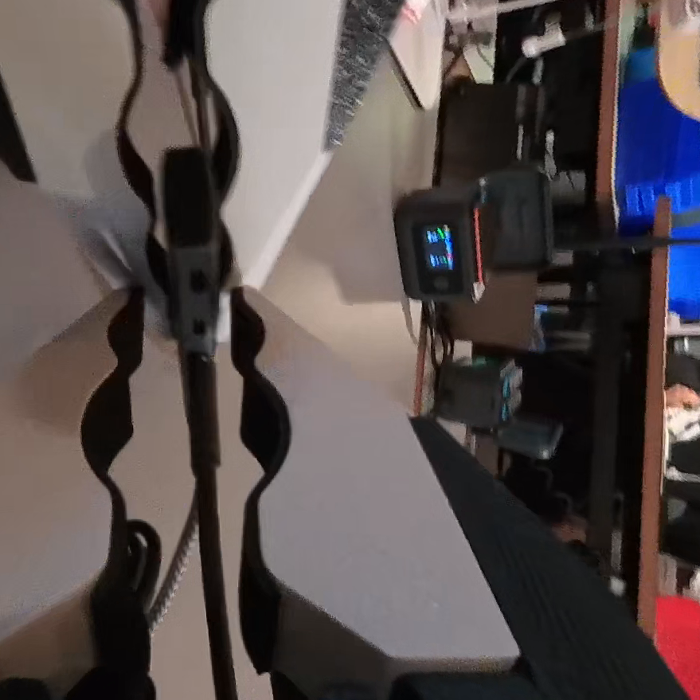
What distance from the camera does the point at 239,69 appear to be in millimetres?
117

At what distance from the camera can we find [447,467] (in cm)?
9.2

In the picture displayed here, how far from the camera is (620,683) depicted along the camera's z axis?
0.070m

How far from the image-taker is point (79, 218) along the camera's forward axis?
127 millimetres

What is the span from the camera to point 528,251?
0.511 m

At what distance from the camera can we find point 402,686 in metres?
0.066

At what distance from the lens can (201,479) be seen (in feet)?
0.451

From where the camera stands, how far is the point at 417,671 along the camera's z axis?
0.067 m

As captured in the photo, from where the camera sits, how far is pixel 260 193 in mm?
137
